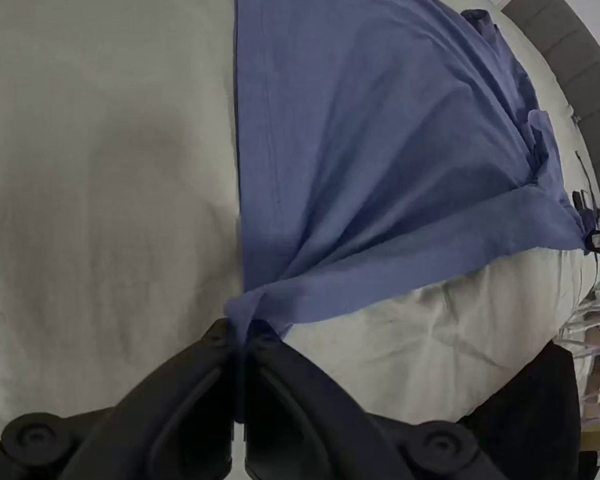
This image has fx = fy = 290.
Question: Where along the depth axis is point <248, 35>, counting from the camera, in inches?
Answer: 7 inches.

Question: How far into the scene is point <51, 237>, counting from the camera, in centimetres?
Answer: 10 centimetres.

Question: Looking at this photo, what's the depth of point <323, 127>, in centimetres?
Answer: 18 centimetres.

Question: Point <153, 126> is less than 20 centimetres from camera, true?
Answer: Yes.

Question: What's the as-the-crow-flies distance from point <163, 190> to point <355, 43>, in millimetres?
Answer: 203 millimetres.

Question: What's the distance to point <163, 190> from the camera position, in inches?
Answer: 5 inches.

